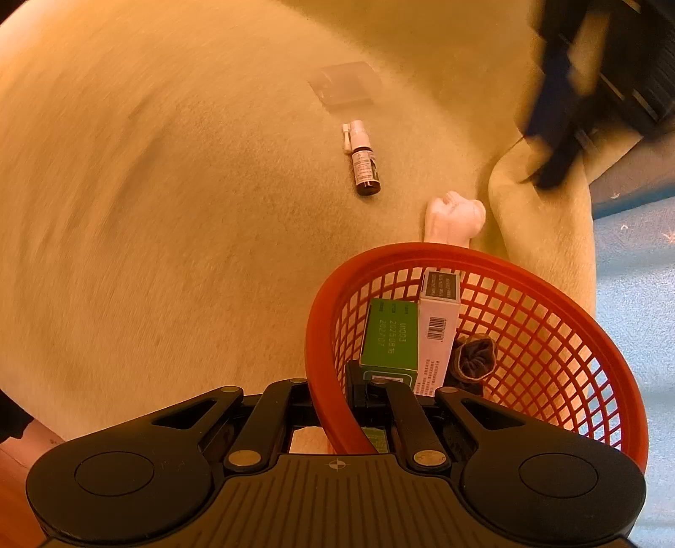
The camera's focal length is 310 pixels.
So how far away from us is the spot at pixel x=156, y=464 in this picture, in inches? approx. 1.9 in
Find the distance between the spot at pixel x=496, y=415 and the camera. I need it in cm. approx. 6.9 cm
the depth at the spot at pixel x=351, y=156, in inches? approx. 10.5 in
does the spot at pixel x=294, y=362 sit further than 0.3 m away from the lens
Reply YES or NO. NO
